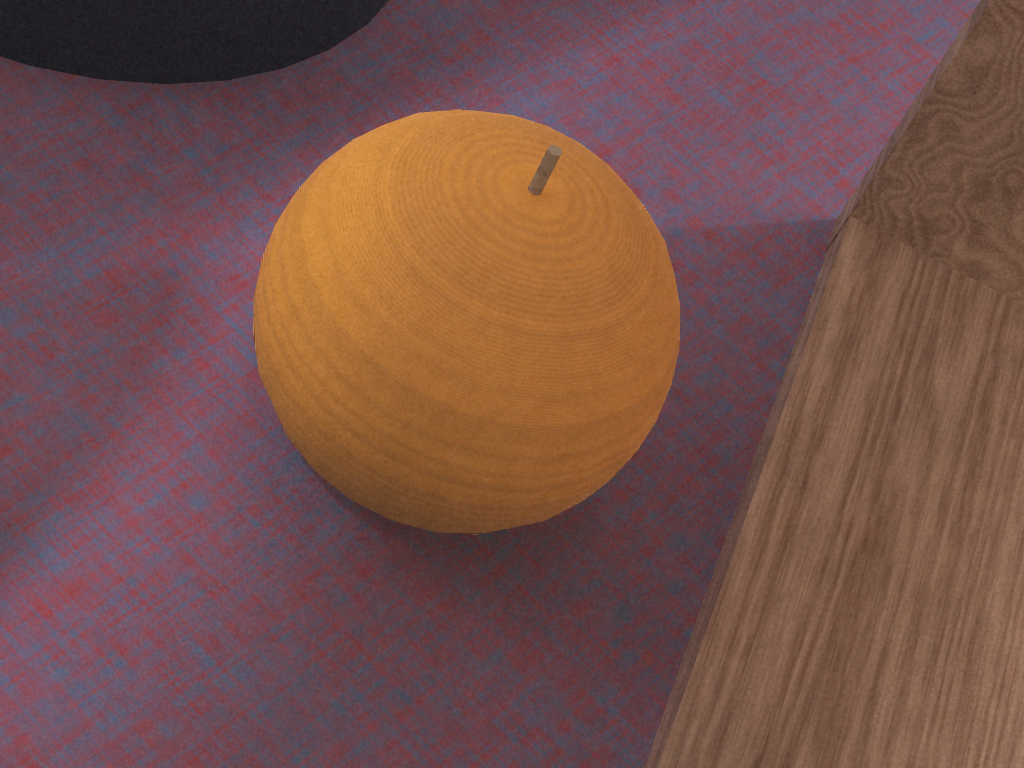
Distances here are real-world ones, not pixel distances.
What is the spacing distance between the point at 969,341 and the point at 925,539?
2.42 inches

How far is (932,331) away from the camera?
519 millimetres

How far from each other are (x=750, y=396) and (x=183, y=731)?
0.157 meters

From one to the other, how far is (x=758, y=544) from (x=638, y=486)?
29mm

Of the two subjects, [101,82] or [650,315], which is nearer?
[650,315]

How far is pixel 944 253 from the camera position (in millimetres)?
533

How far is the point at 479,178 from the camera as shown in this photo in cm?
41.1

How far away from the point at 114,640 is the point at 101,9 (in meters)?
0.140

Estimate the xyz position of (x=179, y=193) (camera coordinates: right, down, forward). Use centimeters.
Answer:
(-6.8, -3.9, 48.4)

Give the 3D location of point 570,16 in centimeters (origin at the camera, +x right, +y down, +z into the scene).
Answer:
(1.4, -8.8, 56.4)

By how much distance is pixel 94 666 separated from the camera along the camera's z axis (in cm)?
40.8

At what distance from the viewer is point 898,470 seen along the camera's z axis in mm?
488

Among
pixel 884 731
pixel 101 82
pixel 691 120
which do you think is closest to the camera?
pixel 884 731

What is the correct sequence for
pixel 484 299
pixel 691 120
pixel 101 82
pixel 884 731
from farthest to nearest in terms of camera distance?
pixel 691 120, pixel 101 82, pixel 884 731, pixel 484 299

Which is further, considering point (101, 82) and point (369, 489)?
point (101, 82)

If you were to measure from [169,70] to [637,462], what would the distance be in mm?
129

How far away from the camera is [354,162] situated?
419 millimetres

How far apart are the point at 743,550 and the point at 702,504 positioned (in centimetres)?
2.3

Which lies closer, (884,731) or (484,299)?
(484,299)

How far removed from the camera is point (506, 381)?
1.317 ft

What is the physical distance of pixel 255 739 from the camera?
16.14 inches

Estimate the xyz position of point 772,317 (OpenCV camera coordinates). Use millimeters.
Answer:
(58, -15, 523)

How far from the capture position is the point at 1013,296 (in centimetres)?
53.5
